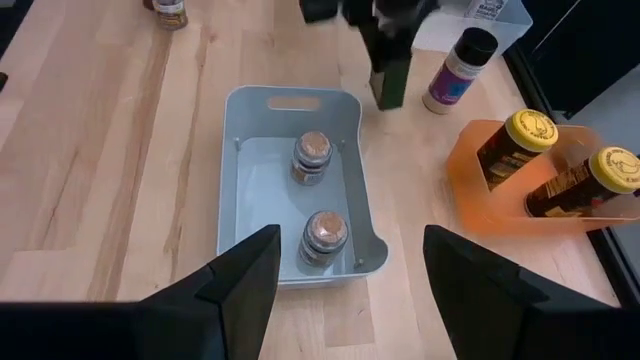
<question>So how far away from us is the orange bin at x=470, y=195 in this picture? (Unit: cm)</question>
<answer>36.1 centimeters</answer>
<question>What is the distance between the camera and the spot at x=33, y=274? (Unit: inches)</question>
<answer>11.1 inches</answer>
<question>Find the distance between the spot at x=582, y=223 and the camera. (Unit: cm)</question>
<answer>34.8 centimeters</answer>
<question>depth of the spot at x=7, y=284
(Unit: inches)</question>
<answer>10.9 inches</answer>
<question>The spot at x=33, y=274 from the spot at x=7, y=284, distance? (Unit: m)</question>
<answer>0.018 meters</answer>
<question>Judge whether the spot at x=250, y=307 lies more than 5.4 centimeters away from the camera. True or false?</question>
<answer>true</answer>
